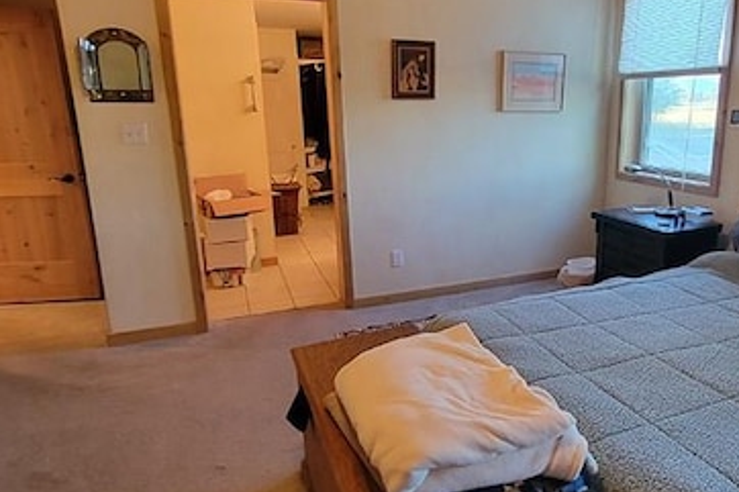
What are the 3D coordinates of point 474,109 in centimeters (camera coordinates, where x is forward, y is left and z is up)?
(389, -74, 93)

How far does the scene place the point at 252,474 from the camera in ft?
7.48

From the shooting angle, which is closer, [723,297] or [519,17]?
[723,297]

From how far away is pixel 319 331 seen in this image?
3.60m

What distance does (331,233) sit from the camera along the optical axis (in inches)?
254

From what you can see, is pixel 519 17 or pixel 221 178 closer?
pixel 519 17

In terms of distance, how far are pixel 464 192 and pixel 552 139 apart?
0.79m

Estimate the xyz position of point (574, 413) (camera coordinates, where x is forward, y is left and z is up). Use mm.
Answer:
(1361, -518, -422)

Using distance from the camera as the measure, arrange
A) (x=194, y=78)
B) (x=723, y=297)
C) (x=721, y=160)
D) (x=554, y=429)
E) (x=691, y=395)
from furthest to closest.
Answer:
(x=194, y=78), (x=721, y=160), (x=723, y=297), (x=691, y=395), (x=554, y=429)

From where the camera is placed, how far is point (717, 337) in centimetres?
172

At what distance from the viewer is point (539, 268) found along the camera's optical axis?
14.1 feet

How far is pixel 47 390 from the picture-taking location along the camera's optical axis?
3102 mm

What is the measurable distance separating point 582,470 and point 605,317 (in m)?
0.93

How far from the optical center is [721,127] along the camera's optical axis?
10.1 feet

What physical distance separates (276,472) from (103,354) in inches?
65.6

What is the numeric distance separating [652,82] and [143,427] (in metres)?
3.67

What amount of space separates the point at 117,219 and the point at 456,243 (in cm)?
208

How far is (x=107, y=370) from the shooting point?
3.28 m

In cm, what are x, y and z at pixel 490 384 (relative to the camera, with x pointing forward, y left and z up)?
(128, -28, -32)

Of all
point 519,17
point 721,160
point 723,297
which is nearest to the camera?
point 723,297

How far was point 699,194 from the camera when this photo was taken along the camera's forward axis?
130 inches

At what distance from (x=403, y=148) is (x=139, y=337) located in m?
1.96

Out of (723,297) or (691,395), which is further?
(723,297)
